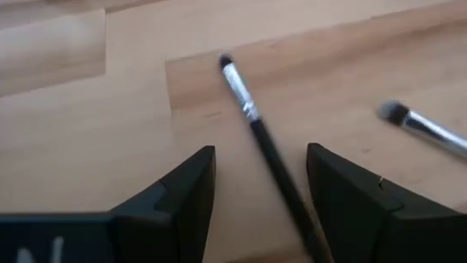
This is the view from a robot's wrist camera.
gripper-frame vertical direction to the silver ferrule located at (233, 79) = up
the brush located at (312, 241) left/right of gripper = right
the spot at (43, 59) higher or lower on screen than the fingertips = higher
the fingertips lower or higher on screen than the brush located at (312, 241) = higher
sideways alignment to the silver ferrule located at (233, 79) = left by 1.2 centimeters
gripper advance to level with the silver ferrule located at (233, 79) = 1.9 centimeters
